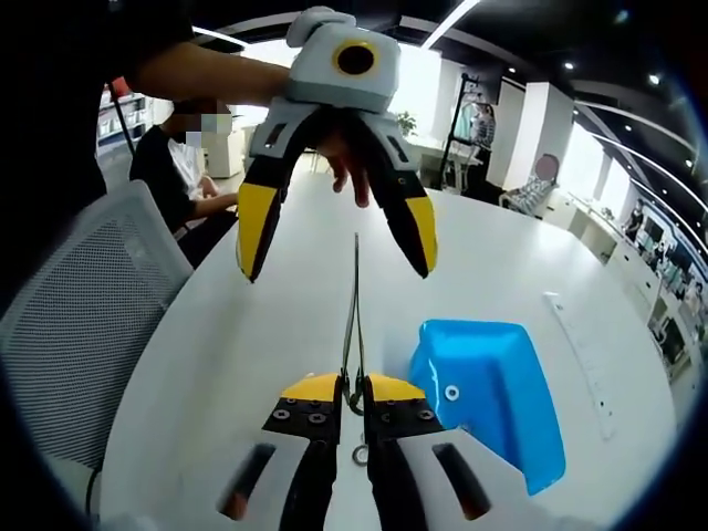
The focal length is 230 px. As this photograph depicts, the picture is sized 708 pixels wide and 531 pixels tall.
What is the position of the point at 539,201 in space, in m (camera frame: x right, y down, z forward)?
(1.473, -0.548, 1.387)

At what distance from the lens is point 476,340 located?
199mm

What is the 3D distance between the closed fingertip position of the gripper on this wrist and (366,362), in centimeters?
8.7

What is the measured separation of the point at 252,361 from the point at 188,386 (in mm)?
72

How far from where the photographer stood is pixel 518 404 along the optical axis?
0.518 ft

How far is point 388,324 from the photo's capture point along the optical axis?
0.25 m

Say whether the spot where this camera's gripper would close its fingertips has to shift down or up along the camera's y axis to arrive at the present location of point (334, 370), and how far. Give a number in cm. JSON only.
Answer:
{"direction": "down", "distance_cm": 2.9}

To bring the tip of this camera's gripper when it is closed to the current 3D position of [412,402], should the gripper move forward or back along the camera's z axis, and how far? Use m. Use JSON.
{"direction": "back", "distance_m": 0.047}

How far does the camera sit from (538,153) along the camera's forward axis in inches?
99.74

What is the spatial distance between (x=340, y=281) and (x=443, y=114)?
13.122 feet

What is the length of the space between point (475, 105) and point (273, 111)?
6.152ft

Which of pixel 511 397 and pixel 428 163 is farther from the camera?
pixel 428 163

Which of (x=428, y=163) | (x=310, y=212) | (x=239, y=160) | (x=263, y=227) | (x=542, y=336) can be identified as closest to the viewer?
(x=263, y=227)

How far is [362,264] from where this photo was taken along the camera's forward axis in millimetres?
327

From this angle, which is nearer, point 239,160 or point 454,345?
point 454,345

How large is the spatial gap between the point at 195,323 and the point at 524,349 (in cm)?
34.6

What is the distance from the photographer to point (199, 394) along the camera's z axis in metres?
0.15

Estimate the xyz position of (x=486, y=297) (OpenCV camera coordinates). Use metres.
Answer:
(0.190, 0.039, 0.302)

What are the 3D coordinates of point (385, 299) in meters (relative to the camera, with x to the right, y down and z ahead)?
(0.036, 0.035, 0.279)

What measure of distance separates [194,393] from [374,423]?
0.18 metres

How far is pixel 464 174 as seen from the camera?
1987 millimetres

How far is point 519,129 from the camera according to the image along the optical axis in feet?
9.18

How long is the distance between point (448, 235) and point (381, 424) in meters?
0.43

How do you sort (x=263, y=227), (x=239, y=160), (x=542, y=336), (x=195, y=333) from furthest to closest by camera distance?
(x=239, y=160) > (x=542, y=336) > (x=195, y=333) > (x=263, y=227)

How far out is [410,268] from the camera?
333 millimetres

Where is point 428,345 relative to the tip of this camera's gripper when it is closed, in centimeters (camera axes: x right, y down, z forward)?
(5.3, -0.3, 4.5)

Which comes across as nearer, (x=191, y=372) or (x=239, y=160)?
(x=191, y=372)
